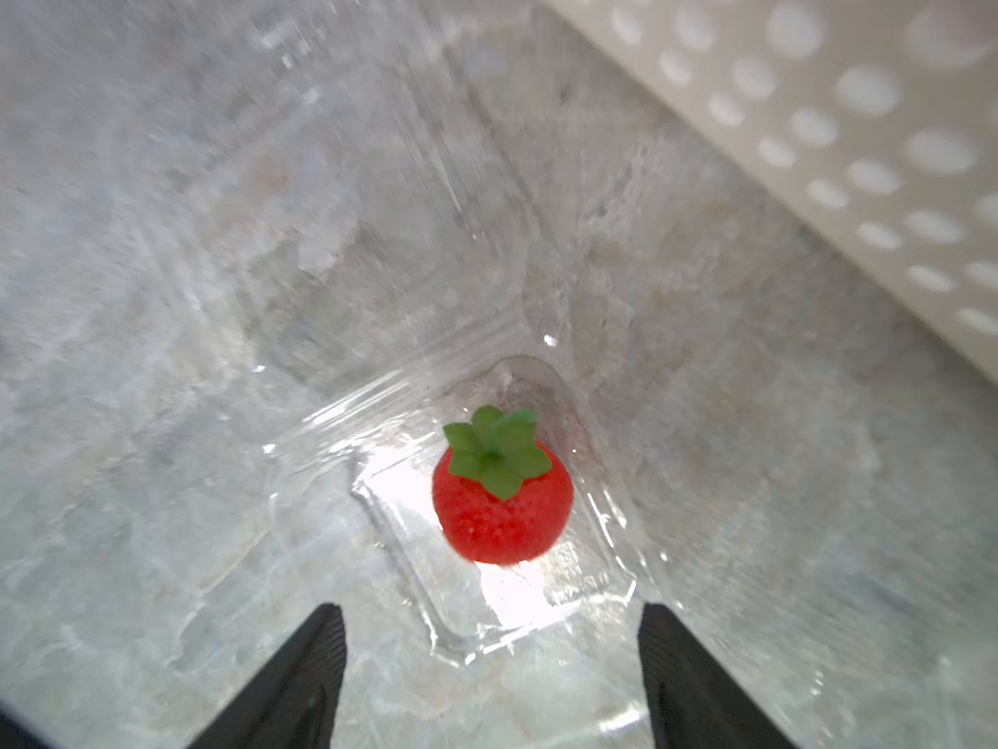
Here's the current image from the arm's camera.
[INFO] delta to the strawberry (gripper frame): right by 0.000 meters, up by 0.013 meters, forward by 0.030 meters
